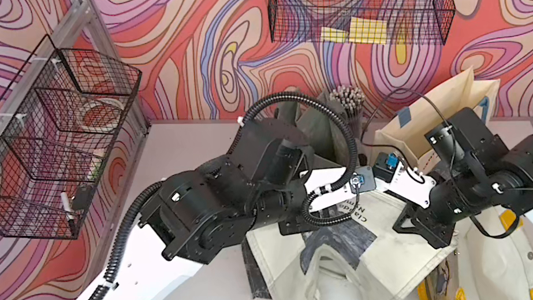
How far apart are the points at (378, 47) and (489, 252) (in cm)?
57.9
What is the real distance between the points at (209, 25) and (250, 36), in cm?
10.3
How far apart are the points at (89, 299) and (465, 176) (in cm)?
43.8
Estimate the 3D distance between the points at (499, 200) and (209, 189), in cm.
31.3
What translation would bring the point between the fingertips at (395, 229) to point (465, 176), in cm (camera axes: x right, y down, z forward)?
6.9, -9.0, -13.3
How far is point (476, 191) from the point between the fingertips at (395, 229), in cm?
21.1
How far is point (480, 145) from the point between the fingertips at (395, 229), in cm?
22.4
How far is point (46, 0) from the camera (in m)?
0.852
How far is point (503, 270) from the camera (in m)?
0.773
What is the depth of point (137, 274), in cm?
38.7
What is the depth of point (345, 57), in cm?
111.8
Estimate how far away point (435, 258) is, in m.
0.655
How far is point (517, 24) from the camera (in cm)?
104.4
